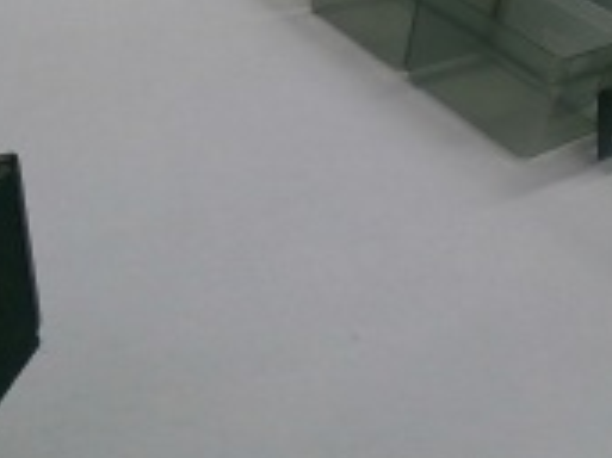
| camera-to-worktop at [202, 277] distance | 20.7 centimeters |
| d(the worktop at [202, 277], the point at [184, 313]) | 1.4 centimeters |
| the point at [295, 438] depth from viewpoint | 17.4 centimeters |
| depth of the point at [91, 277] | 20.2 centimeters |
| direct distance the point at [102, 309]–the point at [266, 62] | 13.4 centimeters |
